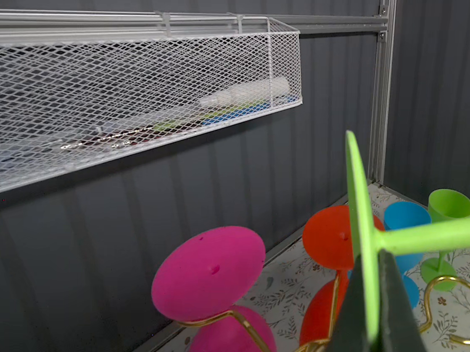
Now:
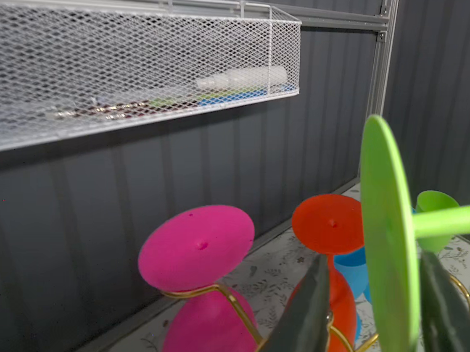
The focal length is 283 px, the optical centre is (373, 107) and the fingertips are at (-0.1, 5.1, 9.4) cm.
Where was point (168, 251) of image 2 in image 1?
[180, 279]
